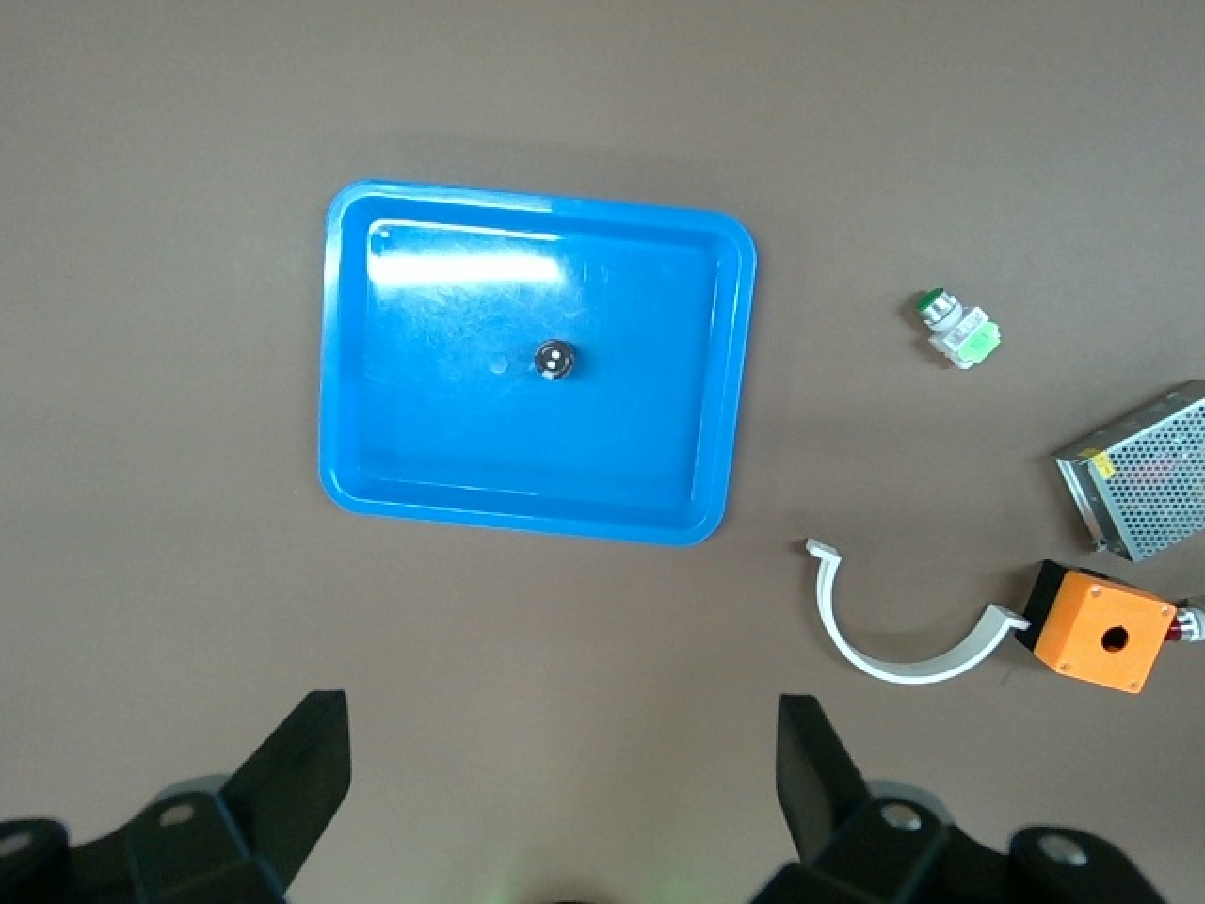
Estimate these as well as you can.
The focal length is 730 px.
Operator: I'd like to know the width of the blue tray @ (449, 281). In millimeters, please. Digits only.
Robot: 330
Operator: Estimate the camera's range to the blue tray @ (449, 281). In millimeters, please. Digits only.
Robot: 591
